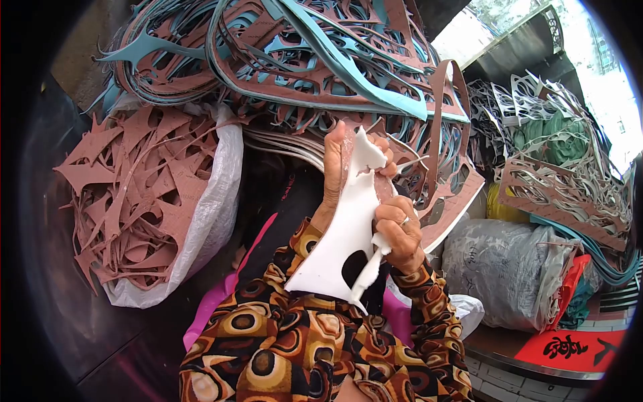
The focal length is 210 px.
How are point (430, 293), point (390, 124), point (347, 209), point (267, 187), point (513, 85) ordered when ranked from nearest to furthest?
point (347, 209)
point (430, 293)
point (390, 124)
point (267, 187)
point (513, 85)

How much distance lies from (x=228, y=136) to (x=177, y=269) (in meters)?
0.251

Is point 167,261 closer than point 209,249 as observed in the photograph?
Yes

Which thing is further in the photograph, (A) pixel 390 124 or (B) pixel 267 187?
(B) pixel 267 187

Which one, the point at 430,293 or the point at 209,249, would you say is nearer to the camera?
the point at 430,293

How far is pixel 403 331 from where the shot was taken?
1.180 feet

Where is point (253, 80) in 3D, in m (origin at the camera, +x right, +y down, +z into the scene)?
(-0.201, -0.302, 0.406)

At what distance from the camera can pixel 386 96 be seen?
43.0cm

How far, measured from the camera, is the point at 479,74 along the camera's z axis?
1.008 metres

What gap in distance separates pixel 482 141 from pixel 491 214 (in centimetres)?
48.9

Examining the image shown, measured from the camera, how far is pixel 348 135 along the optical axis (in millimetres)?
459

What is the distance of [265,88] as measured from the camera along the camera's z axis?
0.346 metres

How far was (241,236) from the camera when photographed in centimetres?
74.7

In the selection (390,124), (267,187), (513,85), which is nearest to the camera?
(390,124)

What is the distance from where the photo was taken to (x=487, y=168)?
1.101 metres

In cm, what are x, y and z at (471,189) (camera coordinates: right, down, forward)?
(50.2, -5.5, 64.4)

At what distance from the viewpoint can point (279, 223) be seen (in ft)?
1.414

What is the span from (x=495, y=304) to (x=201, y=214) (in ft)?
3.073

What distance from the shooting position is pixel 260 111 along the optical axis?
46.8cm

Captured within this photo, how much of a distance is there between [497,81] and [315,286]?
1.814m

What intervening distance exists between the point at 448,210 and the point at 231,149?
0.619m

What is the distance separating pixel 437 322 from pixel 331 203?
0.922ft

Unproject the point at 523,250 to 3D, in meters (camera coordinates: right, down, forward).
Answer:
(0.713, 0.175, 0.523)
